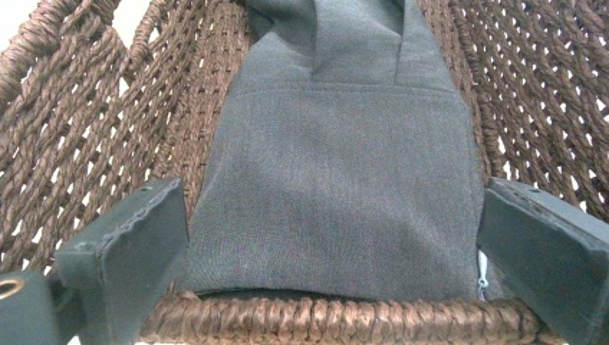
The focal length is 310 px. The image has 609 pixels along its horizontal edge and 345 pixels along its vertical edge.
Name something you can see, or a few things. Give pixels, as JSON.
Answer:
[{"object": "cloth", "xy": [338, 178]}]

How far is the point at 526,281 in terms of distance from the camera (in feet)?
0.246

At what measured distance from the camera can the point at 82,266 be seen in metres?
0.056

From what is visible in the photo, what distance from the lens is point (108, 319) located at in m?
0.059

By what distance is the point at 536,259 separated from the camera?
0.072 meters
